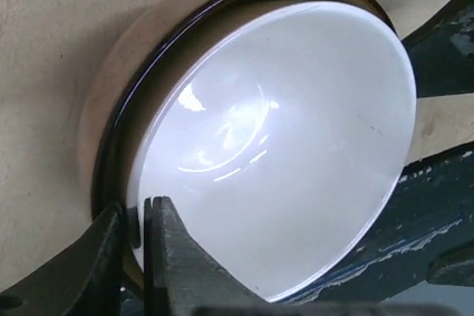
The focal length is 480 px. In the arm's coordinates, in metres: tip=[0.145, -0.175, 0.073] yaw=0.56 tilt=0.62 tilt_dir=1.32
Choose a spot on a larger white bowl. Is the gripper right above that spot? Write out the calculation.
Larger white bowl: pixel (273, 149)
Going straight down, the gripper lands at: (76, 127)
Gap right in the image ≈ 0.074 m
Gap up in the image ≈ -0.010 m
Image right, in the arm's axes = (cos(yaw), sin(yaw)) = (cos(0.56), sin(0.56)) = (0.847, 0.531)
Image up, in the arm's axes = (-sin(yaw), cos(yaw)) = (-0.531, 0.847)
Move = gap right × image right + gap up × image up = 0.074 × (0.847, 0.531) + (-0.010) × (-0.531, 0.847) = (0.068, 0.031) m
Target = tip + move = (0.145, -0.175) + (0.068, 0.031) = (0.213, -0.144) m
Length of the move = √(0.068² + 0.031²) = 0.075 m
Lined up (within 0.02 m)? 0.075 ≥ 0.02, so no
